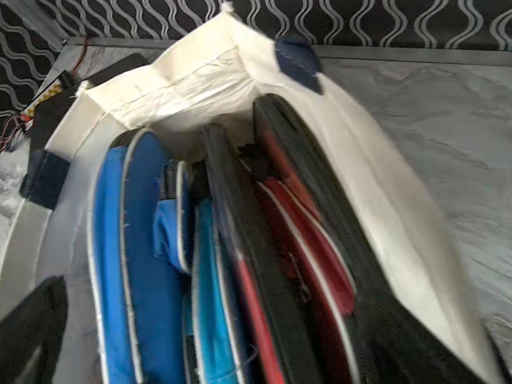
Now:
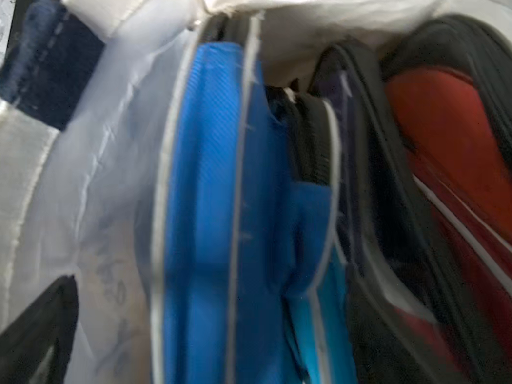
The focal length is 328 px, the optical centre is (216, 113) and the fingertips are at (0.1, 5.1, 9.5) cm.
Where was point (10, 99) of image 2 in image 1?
[26, 196]
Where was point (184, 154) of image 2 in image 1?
[101, 203]
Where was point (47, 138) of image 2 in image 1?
[46, 215]
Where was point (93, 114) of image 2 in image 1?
[71, 200]
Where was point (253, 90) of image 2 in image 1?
[130, 164]
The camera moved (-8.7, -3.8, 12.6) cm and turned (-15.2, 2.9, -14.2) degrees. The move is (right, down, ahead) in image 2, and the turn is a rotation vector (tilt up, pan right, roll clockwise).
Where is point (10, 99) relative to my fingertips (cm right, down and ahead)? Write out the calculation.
Same point in image 1: (26, 196)
Lens distortion: small, but non-square pixels can throw off triangulation
Depth by eye ≈ 10.9 cm
Right of the camera = (x − centre x) × depth ÷ focal length = (10 − 216) × 10.9 ÷ 328 = -6.8 cm
Down from the camera = (y − centre y) × depth ÷ focal length = (99 − 113) × 10.9 ÷ 328 = -0.5 cm
Offset = (right, down, depth) − fingertips = (-6.8, -0.5, 10.9) − (0.1, 5.1, 9.5) = (-6.9, -5.6, 1.4) cm
Is that point where the fingertips would close? no
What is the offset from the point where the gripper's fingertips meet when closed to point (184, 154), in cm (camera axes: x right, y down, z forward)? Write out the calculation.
Same point in image 1: (101, 203)
Lens distortion: small
Without the rotation = (101, 203) rotated by (15.2, -2.9, 14.2) degrees = (77, 83)
Shift in x = 77 − 184 = -107 px
Pixels from centre = 77 − 216 = -139 px
Depth = (focal length × move right − pixels from centre × move ahead) ÷ shift = (328 × (-8.7) − (-139) × 12.6) ÷ (-107) = (-2853.6 − (-1751.4)) ÷ (-107) = -1102.2 ÷ (-107) = 10.3 cm
Right of the camera = (x − centre x) × depth ÷ focal length = (184 − 216) × 10.3 ÷ 328 = -1.0 cm
Down from the camera = (y − centre y) × depth ÷ focal length = (154 − 113) × 10.3 ÷ 328 = 1.3 cm
Offset = (right, down, depth) − fingertips = (-1.0, 1.3, 10.3) − (0.1, 5.1, 9.5) = (-1.1, -3.8, 0.8) cm
Is that point where the fingertips would close? no
